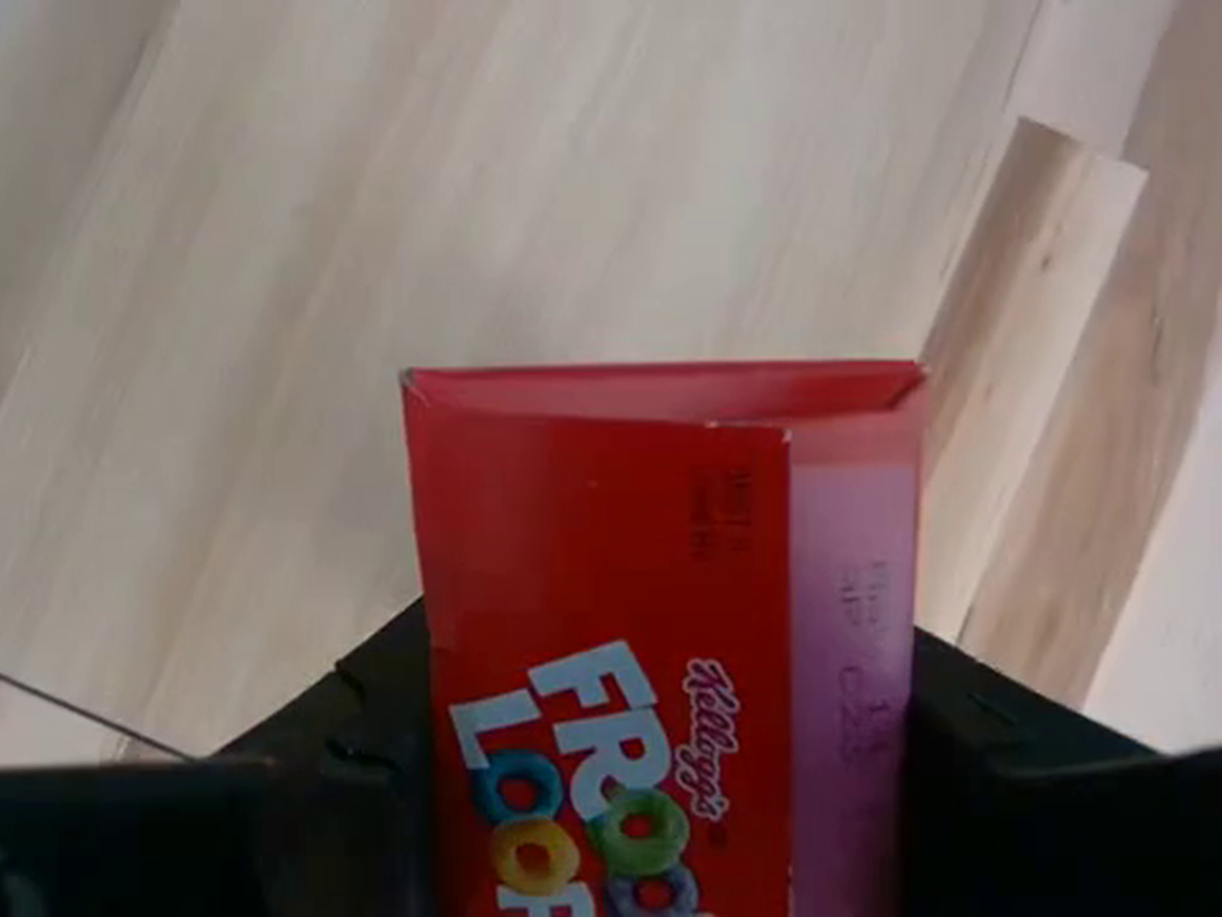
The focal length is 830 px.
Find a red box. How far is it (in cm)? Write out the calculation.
Pixel: (663, 648)
Edges: (431, 639), (912, 639)
Apparent size = 912 - 431 = 481 px
Real size ≈ 4.0 cm
Distance = focal length × real size / apparent size = 830 × 4.0 / 481 = 6.9 cm
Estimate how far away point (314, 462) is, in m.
0.216
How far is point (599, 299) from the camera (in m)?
0.219
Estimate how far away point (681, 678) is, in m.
0.065
